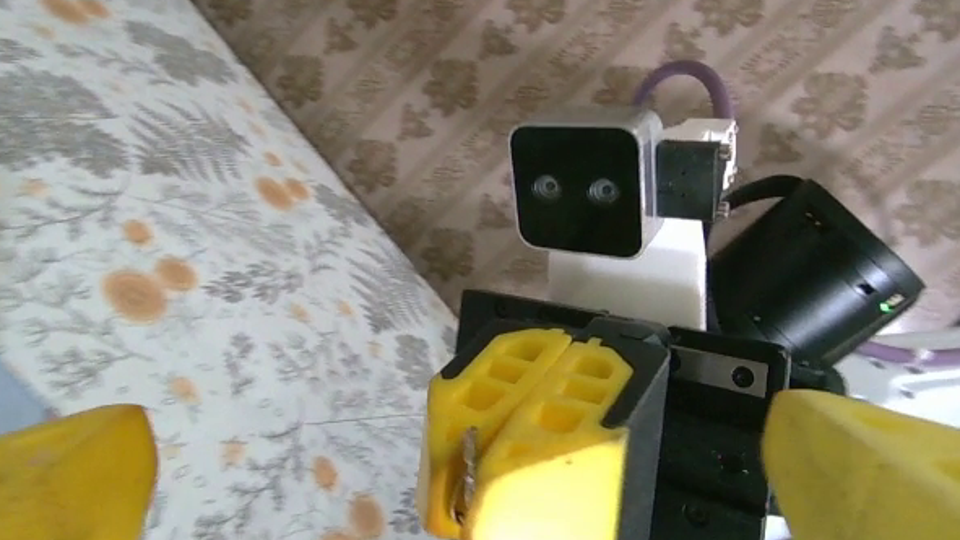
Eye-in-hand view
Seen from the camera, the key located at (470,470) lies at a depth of 13 cm.
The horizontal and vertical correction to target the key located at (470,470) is 0 cm to the right and 3 cm down.
